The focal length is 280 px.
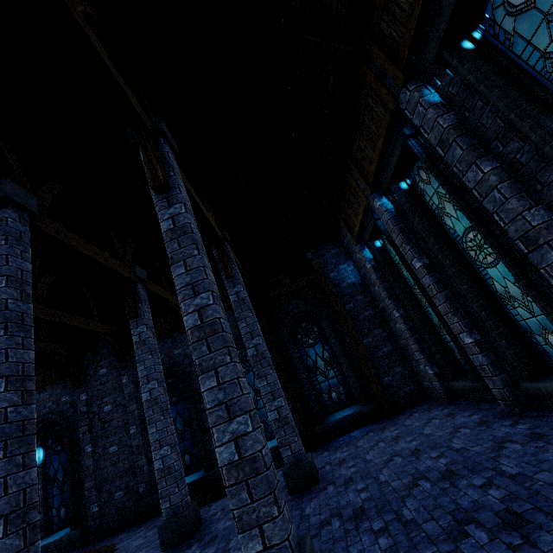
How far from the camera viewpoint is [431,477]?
4398 millimetres

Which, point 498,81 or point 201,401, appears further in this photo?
point 201,401

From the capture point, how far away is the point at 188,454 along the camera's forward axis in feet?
34.3

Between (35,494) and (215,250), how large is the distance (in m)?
6.18

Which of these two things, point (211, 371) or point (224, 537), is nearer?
point (211, 371)

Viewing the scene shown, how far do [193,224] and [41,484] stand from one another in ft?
43.6

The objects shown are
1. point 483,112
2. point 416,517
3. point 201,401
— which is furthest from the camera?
point 201,401

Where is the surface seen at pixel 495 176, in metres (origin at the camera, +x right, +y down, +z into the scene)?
(3.06, -1.39, 3.86)

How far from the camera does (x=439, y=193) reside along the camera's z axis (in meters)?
5.77

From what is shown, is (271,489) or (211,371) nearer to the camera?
(271,489)

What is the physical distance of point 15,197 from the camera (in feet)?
16.9

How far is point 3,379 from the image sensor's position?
12.4ft

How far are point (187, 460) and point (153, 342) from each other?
17.9ft

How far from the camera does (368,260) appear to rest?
32.8 ft

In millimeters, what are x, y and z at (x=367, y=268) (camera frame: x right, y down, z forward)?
(3361, -303, 10195)

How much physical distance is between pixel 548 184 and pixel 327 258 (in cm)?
870

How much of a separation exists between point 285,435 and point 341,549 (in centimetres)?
309

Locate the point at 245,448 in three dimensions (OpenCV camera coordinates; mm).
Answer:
(-341, 1915, 3072)

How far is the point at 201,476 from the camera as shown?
9500 mm

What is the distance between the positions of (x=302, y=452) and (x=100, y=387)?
928cm

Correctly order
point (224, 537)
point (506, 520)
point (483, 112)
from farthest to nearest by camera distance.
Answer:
1. point (224, 537)
2. point (483, 112)
3. point (506, 520)

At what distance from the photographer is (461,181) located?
477 centimetres

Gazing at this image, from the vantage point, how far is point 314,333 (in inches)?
449
